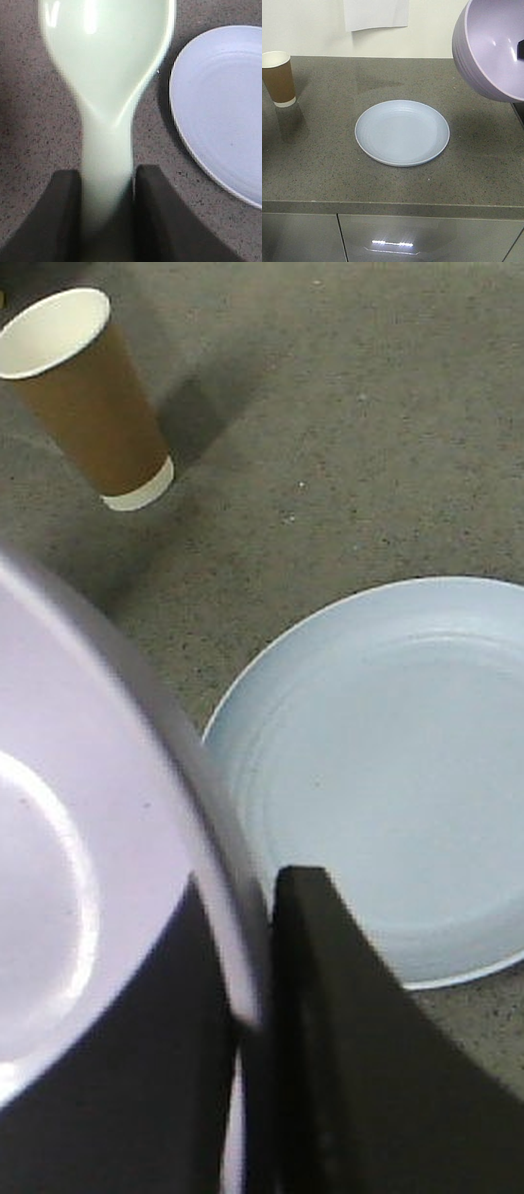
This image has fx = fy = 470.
Find the depth of the mint-white spoon at (105, 18). Answer in centimeters.
Answer: 13.0 centimetres, roughly.
Find the depth of the spot at pixel (145, 4). Answer in centimeters.
Answer: 13.1 centimetres, roughly.
Find the depth of the spot at pixel (60, 120). Answer in centimeters.
Answer: 45.4 centimetres, roughly.
